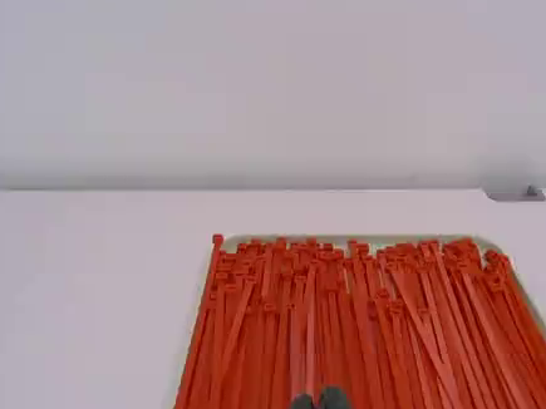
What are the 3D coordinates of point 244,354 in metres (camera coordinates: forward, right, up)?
(0.335, -0.020, -0.104)

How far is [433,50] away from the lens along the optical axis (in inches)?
20.15

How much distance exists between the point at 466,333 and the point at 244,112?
0.33 m

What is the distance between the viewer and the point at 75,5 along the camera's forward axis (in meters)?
0.51

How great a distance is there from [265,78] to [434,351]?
335 millimetres

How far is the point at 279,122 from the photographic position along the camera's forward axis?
1.820ft

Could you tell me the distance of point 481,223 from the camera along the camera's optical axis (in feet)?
1.61

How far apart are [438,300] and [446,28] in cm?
29.0

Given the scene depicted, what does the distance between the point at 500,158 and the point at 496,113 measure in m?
0.06

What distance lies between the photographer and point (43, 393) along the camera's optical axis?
32.3 centimetres

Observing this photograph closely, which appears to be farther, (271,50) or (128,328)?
(271,50)

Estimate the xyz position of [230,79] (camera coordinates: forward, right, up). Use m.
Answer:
(0.535, -0.044, 0.132)

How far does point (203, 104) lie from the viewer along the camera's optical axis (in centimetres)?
54.9

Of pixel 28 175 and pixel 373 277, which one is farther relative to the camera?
pixel 28 175

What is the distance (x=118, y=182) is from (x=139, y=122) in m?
0.08

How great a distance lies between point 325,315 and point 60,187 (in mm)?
384

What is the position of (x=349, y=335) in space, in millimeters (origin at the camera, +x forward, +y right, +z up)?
(347, 56, -95)

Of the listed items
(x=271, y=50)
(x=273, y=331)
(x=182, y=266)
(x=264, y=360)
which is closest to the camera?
(x=264, y=360)

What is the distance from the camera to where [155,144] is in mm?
572

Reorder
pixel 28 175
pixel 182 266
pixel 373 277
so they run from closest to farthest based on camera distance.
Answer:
pixel 373 277 < pixel 182 266 < pixel 28 175

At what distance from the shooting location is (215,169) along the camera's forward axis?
0.58 metres

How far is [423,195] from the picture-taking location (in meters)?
0.55

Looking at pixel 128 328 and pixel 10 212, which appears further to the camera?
pixel 10 212
